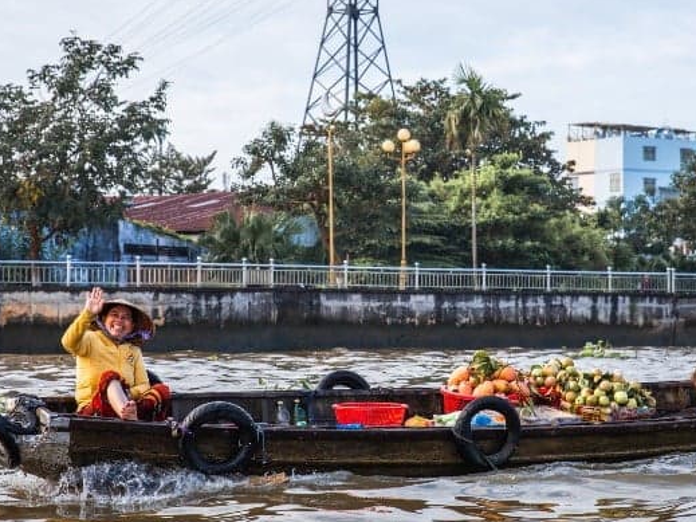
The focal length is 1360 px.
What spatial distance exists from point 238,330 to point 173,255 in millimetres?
12683

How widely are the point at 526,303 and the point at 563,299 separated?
4.19 feet

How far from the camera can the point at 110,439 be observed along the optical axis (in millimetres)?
11157

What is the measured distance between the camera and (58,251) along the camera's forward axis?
41.3m

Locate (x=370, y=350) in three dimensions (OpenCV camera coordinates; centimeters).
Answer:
(58, 229, 3477)

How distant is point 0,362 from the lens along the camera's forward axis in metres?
28.0

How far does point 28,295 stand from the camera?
31.5m

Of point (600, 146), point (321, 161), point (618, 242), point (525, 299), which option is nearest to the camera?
point (525, 299)

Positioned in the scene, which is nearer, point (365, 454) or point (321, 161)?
point (365, 454)

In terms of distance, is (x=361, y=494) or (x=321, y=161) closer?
(x=361, y=494)

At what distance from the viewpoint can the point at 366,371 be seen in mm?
26829

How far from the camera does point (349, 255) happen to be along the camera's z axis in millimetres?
46138

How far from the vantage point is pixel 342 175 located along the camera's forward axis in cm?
4451

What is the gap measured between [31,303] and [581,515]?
22.8 metres

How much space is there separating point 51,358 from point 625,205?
1771 inches

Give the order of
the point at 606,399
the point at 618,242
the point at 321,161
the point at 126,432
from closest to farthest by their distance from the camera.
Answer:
the point at 126,432 < the point at 606,399 < the point at 321,161 < the point at 618,242

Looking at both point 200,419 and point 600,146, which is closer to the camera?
point 200,419

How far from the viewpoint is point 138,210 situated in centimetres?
5416

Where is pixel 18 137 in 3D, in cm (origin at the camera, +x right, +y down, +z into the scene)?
(-917, -344, 3835)

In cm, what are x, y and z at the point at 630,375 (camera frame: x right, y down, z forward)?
(558, 225, 2675)

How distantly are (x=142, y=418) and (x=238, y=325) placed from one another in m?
21.9

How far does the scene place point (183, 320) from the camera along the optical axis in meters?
33.0

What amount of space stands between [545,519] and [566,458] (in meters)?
2.34
